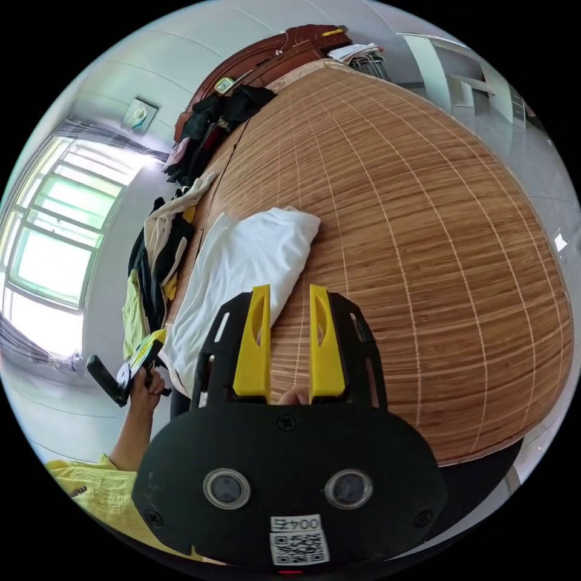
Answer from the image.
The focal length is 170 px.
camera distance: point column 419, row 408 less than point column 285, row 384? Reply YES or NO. YES
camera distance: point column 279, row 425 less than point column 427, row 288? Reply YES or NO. YES
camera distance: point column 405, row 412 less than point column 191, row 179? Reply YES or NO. YES
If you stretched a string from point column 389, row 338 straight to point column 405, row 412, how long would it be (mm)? 77 millimeters
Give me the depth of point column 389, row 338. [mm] 154 millimeters
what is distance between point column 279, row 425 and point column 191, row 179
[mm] 1505 millimeters
